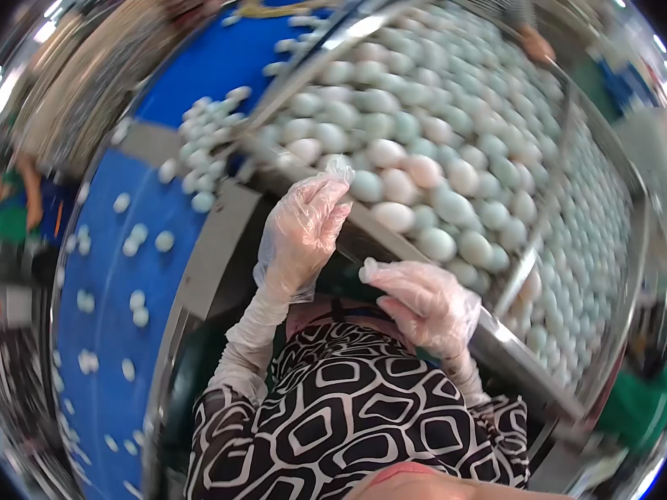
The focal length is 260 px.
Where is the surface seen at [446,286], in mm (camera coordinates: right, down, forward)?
(116, 37, 244)

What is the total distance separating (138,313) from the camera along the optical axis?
1.845 feet

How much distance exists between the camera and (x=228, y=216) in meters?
0.582

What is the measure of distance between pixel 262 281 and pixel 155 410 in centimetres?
69.1

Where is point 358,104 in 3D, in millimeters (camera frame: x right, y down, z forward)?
(44, -252, 390)

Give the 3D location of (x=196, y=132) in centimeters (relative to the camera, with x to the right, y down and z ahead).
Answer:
(-40.8, -35.4, 62.4)

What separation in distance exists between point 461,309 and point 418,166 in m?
0.224

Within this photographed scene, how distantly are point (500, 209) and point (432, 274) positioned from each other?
223mm

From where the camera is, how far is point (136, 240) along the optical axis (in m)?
0.611

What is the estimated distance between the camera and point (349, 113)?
388mm

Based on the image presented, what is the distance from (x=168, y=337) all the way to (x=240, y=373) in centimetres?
39.8

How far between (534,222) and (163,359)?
36.68 inches

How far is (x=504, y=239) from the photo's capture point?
357 millimetres

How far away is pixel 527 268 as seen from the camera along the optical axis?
32.9cm

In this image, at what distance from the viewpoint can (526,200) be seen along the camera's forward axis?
350 mm

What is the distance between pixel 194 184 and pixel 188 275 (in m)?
0.239

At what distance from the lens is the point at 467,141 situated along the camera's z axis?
1.261ft

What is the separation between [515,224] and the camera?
0.346 m
